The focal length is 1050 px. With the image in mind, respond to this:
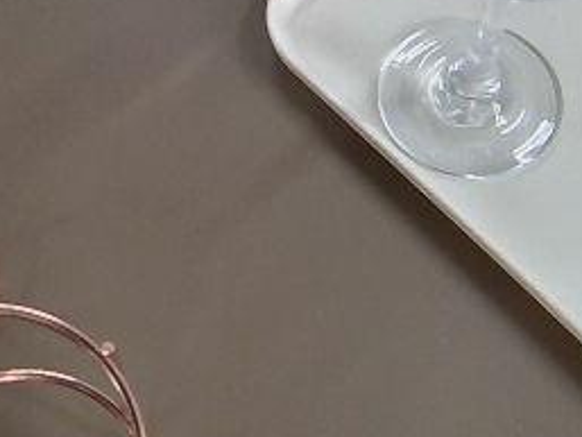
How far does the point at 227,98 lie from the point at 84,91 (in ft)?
0.194

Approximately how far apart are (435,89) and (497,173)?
0.040 m

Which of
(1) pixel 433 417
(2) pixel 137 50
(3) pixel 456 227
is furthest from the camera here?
(2) pixel 137 50

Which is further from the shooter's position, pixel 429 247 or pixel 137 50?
pixel 137 50

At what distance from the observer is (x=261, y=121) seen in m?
0.417

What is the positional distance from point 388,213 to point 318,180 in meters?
0.029

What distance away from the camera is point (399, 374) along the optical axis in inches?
15.00

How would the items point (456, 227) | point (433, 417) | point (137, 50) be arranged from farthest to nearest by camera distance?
point (137, 50)
point (456, 227)
point (433, 417)

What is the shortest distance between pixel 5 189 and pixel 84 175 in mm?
32

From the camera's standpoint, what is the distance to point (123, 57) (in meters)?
0.428

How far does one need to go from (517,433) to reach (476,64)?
13.9cm

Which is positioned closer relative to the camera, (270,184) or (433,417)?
(433,417)

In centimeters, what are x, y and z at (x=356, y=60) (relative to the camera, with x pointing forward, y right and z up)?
(42.6, 2.7, 6.4)

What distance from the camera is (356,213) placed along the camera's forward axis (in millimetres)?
403

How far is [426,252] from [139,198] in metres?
0.110

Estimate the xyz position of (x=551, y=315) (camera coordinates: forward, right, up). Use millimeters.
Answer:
(389, 91, -33)

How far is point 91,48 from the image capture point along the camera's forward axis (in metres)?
0.429

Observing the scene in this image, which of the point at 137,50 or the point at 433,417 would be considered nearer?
the point at 433,417

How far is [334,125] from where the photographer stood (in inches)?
16.42

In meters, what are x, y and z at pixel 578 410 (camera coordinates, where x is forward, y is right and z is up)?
(0.377, 0.096, -0.064)

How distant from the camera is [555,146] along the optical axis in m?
0.413

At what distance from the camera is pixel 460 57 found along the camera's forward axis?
42.1cm

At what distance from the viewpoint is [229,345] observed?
1.258 feet
